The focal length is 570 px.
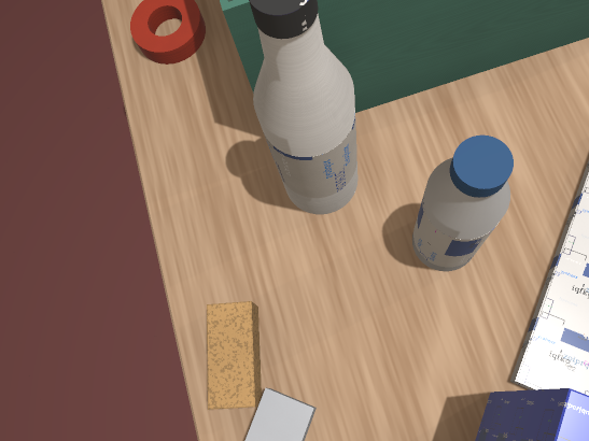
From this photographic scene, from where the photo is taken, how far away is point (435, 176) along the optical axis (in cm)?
33.3

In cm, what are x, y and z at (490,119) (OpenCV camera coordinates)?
(15.9, -8.2, 46.5)

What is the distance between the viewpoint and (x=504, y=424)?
332mm

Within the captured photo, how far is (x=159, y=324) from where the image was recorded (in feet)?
3.692

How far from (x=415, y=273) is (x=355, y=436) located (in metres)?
0.127

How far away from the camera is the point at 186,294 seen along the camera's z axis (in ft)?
1.482

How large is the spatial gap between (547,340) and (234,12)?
0.982 ft

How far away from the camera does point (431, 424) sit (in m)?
0.401

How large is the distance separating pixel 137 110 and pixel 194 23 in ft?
0.303

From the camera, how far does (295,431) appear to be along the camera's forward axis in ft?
1.282

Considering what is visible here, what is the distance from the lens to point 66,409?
1.097 metres

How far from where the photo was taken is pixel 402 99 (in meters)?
0.480

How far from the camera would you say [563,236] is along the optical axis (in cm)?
42.3

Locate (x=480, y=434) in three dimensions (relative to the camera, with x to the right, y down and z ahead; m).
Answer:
(0.126, 0.145, 0.384)

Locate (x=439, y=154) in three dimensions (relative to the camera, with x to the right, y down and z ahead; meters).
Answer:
(0.117, -0.053, 0.461)
